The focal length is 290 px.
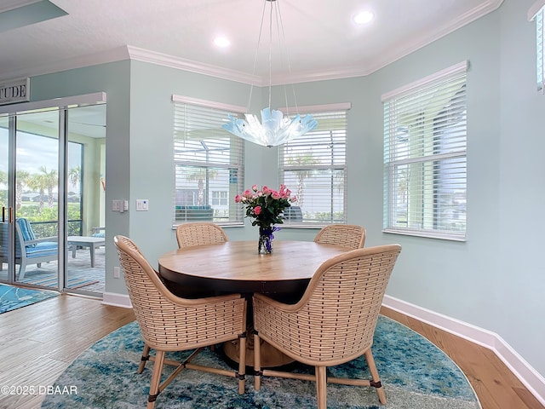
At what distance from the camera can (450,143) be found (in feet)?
8.74

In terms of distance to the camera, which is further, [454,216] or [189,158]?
[189,158]

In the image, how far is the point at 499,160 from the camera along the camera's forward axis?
2.26 metres

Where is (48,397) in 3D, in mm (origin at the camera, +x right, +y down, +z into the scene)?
(-1277, 1102, 1672)

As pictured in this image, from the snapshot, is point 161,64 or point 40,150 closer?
point 161,64

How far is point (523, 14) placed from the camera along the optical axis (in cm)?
199

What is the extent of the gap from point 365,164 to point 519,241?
1711 mm

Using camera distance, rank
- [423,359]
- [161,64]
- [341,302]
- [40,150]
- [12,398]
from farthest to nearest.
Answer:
[40,150]
[161,64]
[423,359]
[12,398]
[341,302]

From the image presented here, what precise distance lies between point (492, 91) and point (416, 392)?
7.44 ft

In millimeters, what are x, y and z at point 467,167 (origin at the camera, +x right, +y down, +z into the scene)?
(1665, -317, 2504)

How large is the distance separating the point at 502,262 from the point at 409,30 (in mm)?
2183

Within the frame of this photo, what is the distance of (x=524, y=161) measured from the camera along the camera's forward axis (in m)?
1.97

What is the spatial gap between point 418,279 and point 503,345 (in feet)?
2.84

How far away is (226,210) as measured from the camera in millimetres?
3770

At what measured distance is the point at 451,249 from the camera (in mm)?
2621

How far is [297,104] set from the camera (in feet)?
12.3

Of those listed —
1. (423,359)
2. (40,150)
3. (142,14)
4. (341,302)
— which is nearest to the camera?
(341,302)

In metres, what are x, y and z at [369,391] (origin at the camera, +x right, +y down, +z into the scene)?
(0.57, 1.10, 1.72)

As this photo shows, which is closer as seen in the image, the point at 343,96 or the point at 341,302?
the point at 341,302

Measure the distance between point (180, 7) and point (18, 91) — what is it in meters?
2.83

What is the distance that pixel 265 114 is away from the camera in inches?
94.2

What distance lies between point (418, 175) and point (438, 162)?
24cm

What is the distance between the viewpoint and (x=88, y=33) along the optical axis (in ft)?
9.41
